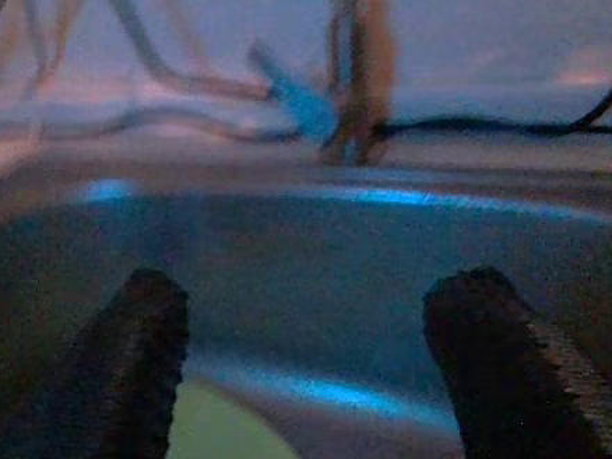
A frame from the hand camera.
the spot at pixel (415, 452) distance to camera ... 36.9 cm
the spot at pixel (338, 174) distance to camera ... 36.9 cm
the spot at pixel (171, 0) distance to camera ... 41.7 cm
the spot at pixel (108, 181) distance to camera ... 40.1 cm
the spot at pixel (309, 343) distance to camera ... 40.2 cm
the spot at pixel (555, 426) distance to camera ... 6.7 cm
